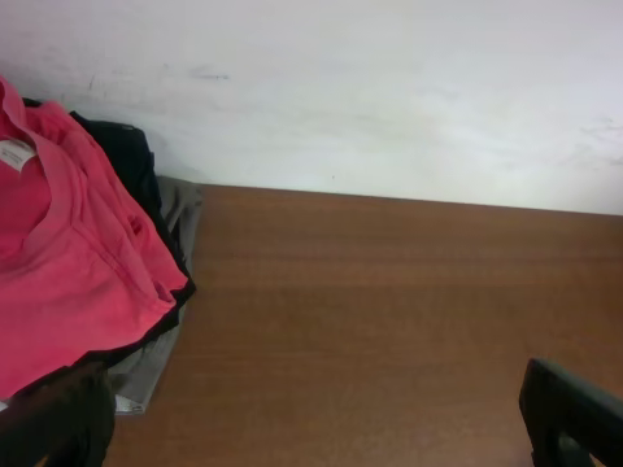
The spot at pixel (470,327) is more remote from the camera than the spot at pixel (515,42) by 0.13m.
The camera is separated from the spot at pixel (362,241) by 0.59m.
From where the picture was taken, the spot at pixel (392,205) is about 0.65m away.
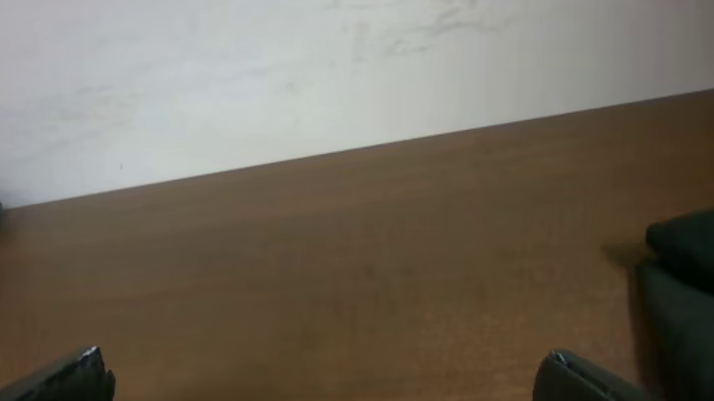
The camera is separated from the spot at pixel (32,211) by 0.64m.
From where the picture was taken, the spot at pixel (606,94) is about 0.60m away.
